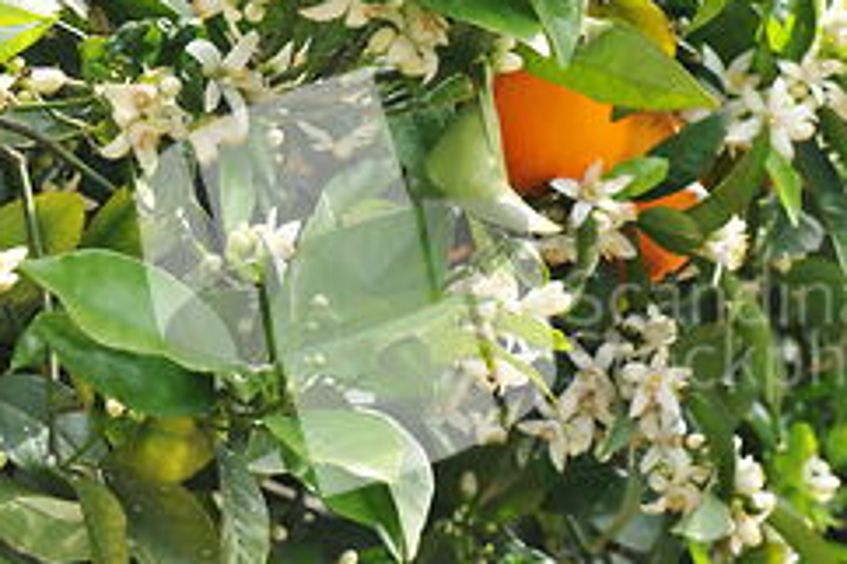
is the ripe orange fruit at pixel (554, 131) over 5 inches wide
Yes or no?
=> no
What is the depth value of the ripe orange fruit at pixel (554, 131)? Measure in inches. No need to be exact.
=> 33
